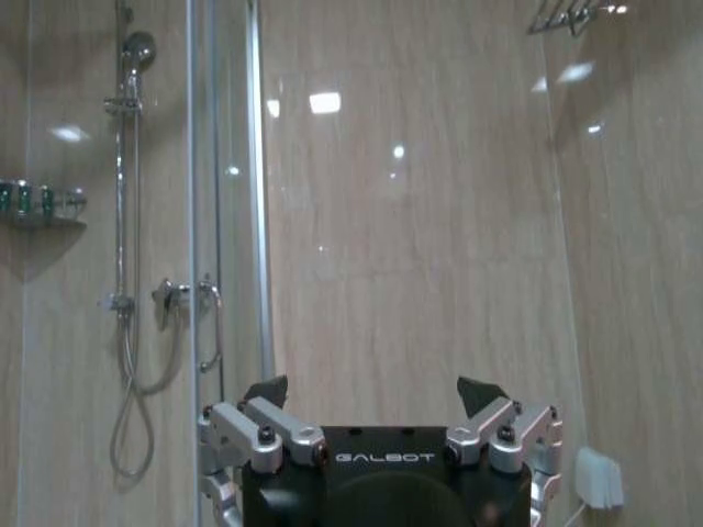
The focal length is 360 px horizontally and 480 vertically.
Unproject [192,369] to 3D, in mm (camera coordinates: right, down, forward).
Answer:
(-373, 176, 807)

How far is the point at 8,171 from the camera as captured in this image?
1.272 metres

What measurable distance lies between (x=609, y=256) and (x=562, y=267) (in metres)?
0.224

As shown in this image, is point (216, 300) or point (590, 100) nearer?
point (216, 300)

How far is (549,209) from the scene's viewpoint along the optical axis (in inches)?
53.12

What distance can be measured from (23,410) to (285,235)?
3.380 feet

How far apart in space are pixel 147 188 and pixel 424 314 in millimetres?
1097

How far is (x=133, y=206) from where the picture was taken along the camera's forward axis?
1.330m

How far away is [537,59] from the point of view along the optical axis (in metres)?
1.386

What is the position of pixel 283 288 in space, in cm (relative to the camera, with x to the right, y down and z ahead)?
(-27.0, 6.1, 131.7)

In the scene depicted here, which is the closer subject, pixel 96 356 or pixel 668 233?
pixel 668 233

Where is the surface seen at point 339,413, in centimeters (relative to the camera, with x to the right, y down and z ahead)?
(-6.1, 39.4, 127.3)

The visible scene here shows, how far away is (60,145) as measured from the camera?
135.1cm

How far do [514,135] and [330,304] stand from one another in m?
0.853

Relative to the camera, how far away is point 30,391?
4.145ft

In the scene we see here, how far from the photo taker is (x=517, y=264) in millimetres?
1333

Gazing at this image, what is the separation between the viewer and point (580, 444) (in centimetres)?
126.0

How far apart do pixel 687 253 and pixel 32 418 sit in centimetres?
202.3

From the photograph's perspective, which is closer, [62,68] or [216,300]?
[216,300]

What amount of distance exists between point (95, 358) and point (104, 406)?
136 millimetres

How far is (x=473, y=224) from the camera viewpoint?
1347 mm
